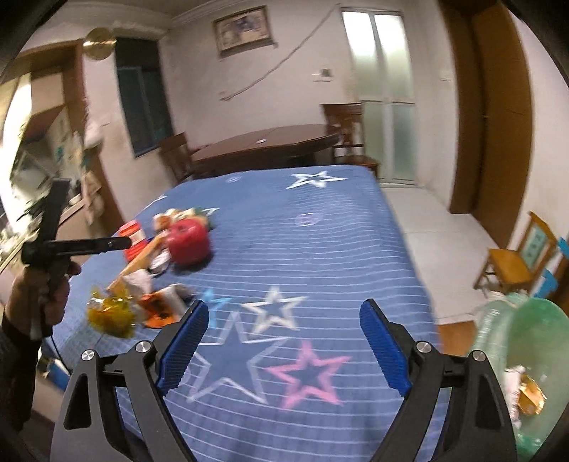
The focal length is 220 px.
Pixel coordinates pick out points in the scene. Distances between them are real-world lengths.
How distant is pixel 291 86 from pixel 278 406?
227.8 centimetres

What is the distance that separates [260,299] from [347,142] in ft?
6.849

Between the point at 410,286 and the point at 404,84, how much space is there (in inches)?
95.31

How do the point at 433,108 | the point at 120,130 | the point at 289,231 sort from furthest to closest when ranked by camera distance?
the point at 433,108 > the point at 120,130 > the point at 289,231

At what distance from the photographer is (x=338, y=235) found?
1.019 feet

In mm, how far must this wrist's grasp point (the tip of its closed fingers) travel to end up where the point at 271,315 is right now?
92

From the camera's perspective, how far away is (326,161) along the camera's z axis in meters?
2.025

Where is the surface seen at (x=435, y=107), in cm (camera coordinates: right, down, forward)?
(150.8, -134.1, 150.5)

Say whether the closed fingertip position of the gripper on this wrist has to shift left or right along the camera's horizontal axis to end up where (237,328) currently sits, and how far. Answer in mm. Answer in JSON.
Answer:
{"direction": "left", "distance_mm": 49}

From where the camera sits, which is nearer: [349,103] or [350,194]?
[350,194]

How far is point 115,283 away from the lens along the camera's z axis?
242mm

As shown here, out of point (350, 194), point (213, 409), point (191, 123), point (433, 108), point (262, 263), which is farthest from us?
point (191, 123)

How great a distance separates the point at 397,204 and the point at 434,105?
1.185 m

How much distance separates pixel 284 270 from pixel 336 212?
0.518 feet

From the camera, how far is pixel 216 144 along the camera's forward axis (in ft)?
5.298

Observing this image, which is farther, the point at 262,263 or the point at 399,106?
the point at 399,106

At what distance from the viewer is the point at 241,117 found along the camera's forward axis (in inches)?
77.11

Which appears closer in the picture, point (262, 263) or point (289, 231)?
point (262, 263)

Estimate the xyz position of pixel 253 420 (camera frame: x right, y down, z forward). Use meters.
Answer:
(-0.025, 0.137, 0.123)

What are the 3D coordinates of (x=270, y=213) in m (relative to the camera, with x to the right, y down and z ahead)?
(-0.030, -0.051, 0.407)

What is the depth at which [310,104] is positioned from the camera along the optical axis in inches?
71.82

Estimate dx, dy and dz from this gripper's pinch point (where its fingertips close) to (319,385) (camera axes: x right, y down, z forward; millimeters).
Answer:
(26, 77, 14)

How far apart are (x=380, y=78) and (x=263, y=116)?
128.9 centimetres

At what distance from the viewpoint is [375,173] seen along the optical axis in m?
1.745

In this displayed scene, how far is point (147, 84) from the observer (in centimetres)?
135.7

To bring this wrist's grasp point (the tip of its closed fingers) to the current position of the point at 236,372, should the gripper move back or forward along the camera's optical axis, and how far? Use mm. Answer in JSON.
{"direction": "forward", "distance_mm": 32}

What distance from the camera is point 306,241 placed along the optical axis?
309mm
